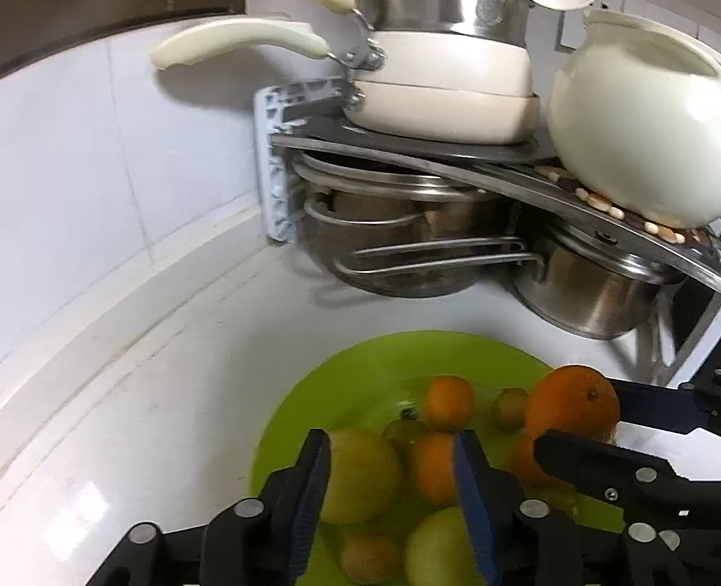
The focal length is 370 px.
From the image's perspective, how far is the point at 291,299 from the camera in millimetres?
323

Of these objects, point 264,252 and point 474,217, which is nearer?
point 474,217

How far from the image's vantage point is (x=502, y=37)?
0.723ft

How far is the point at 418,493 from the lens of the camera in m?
0.167

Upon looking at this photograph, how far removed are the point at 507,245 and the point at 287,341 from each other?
0.191 metres

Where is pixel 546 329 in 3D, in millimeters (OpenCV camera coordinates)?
(162, 28, 294)

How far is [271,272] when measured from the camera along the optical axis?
1.164ft

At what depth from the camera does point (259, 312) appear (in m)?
0.310

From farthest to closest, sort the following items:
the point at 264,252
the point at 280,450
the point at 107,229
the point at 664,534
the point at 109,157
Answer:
the point at 264,252 → the point at 107,229 → the point at 109,157 → the point at 280,450 → the point at 664,534

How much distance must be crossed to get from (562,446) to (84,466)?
28.6 cm

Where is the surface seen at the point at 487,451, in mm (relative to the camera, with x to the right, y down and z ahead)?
(76, 95, 199)

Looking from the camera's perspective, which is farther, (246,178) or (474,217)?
(246,178)

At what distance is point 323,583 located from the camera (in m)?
0.132

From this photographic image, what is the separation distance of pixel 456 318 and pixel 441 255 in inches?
2.48

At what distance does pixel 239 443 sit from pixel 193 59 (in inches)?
10.59

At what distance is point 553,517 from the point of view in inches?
2.49

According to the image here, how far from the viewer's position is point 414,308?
1.033ft

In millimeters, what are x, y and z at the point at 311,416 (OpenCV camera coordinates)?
(-30, 72, 210)

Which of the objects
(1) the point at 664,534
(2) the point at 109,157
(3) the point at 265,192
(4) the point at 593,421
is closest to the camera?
(1) the point at 664,534

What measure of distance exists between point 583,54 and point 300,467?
0.268 m

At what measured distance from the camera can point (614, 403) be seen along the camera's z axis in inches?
4.54

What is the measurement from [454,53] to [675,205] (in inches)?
7.02

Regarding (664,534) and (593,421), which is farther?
(593,421)
